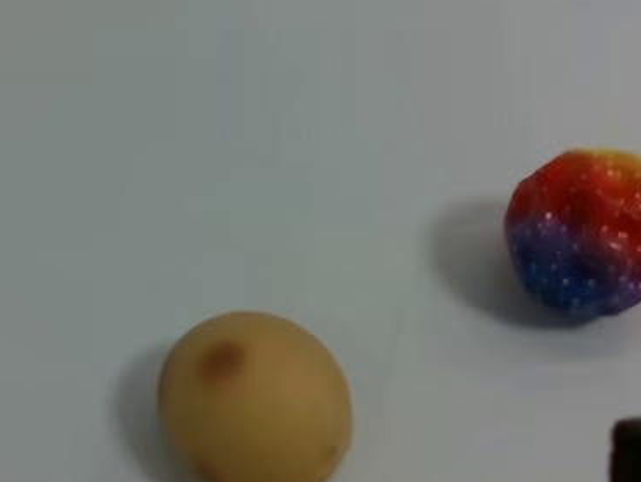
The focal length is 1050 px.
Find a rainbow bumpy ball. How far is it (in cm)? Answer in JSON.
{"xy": [596, 222], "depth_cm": 42.3}
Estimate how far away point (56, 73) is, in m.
0.555
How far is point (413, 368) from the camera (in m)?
0.439
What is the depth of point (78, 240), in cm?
48.3
